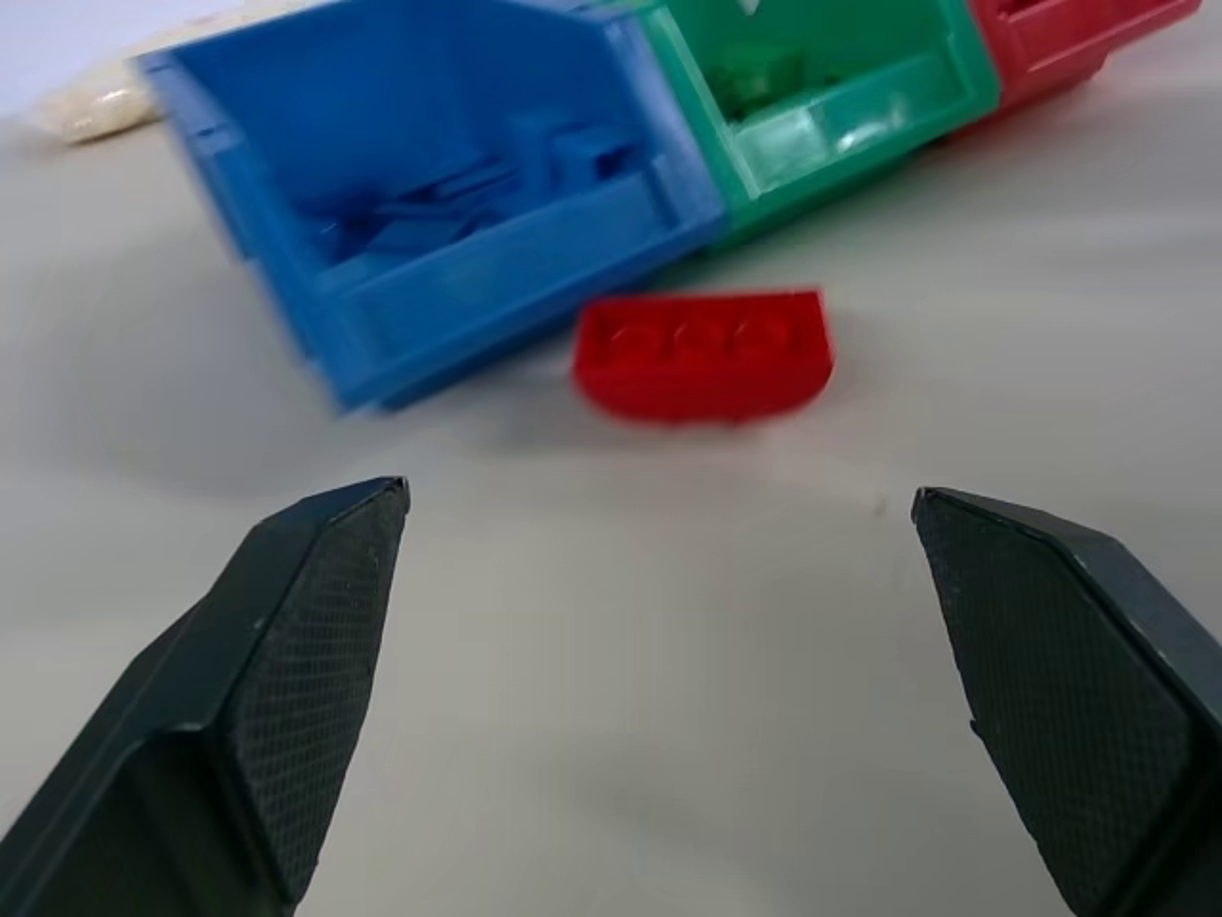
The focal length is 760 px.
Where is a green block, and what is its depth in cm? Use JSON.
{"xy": [774, 115], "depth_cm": 22.5}
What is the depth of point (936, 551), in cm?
9.6
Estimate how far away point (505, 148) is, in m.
0.287
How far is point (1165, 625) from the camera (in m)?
0.063
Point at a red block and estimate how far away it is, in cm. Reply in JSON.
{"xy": [736, 358], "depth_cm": 18.1}
